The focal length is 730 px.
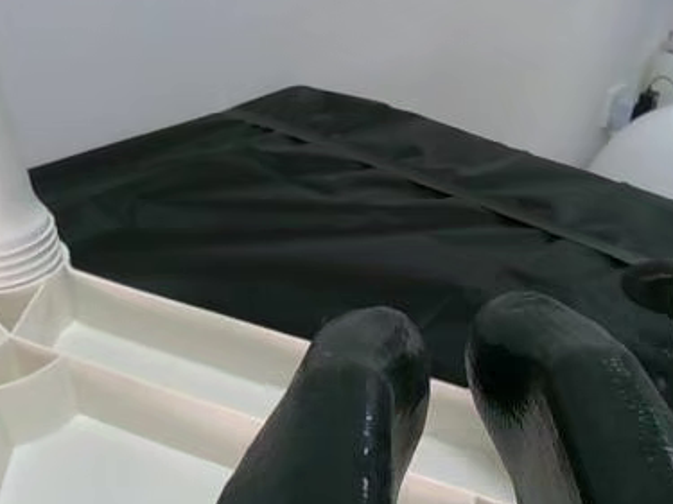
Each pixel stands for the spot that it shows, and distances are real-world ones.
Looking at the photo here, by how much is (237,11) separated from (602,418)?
1.955 ft

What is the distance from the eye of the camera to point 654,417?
0.064m

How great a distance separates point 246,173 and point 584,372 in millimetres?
514

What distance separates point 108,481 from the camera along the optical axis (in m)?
0.296

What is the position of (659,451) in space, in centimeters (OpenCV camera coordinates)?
(2.8, 1.7, 6.0)

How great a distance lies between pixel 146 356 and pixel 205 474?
80 millimetres

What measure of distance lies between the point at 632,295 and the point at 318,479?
25.9cm

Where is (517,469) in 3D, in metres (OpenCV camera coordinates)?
(0.021, 0.025, 0.082)

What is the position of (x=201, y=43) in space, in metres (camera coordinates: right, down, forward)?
(-0.106, -0.167, 0.592)

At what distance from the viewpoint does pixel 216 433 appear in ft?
1.010

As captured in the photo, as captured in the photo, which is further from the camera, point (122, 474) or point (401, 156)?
point (401, 156)

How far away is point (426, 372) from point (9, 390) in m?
0.267

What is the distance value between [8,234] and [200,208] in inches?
7.98

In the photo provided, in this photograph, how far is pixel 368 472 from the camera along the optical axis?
6.2cm

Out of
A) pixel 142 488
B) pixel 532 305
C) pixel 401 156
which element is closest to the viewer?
pixel 532 305

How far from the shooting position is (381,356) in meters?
0.080

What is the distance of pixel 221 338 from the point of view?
34.9 centimetres

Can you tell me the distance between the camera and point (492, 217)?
530 mm

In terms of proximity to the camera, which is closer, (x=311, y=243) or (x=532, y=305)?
(x=532, y=305)

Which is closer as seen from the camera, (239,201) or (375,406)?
(375,406)

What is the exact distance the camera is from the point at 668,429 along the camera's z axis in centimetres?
6.3

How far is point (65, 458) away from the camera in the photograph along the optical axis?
1.004 feet

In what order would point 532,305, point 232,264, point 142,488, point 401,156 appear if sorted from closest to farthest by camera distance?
point 532,305
point 142,488
point 232,264
point 401,156
